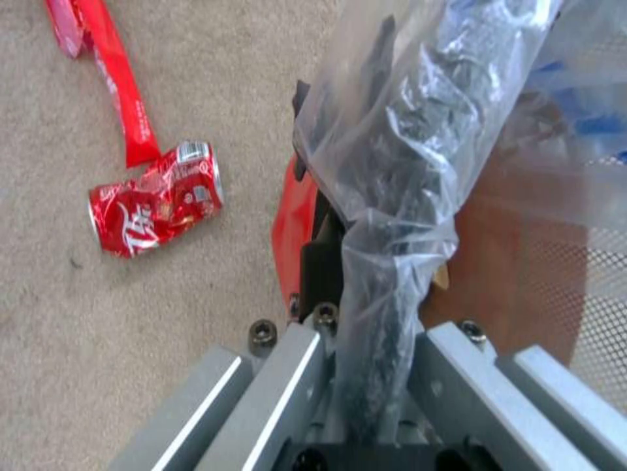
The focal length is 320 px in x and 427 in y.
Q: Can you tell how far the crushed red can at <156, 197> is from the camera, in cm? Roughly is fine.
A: 32 centimetres
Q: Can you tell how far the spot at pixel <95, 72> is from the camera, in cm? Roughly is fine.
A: 34 centimetres
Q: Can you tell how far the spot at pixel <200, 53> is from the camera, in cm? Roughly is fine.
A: 38 centimetres
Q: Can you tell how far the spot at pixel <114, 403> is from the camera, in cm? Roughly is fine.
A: 33 centimetres
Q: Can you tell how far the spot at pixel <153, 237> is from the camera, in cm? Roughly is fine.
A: 33 centimetres
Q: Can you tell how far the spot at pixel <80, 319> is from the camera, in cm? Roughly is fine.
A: 33 centimetres
